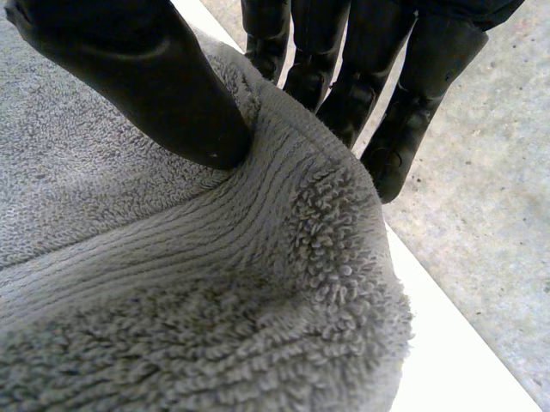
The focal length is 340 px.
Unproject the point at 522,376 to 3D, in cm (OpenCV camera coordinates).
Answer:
(31.4, 21.7, 42.0)

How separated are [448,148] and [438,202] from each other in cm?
7.7

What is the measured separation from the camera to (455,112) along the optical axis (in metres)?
0.46

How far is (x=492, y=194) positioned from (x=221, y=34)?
0.57 metres

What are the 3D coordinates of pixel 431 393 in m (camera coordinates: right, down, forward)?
(0.148, 0.177, 0.311)

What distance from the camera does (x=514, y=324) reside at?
0.42 metres

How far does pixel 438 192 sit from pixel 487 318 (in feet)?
0.58

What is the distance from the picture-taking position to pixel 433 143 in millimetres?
473

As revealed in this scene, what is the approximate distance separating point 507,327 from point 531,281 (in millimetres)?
67

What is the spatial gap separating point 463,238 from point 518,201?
7.9 cm

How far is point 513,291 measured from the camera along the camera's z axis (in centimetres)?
42.2

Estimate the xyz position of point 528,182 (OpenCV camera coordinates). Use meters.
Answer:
(0.313, -0.025, 0.408)

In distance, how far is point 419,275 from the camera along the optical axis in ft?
1.52

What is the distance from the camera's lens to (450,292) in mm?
466

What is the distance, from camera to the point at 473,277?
44.9 centimetres

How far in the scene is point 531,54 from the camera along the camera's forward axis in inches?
15.84

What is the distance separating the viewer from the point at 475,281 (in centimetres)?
44.8

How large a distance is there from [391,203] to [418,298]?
5.96 inches
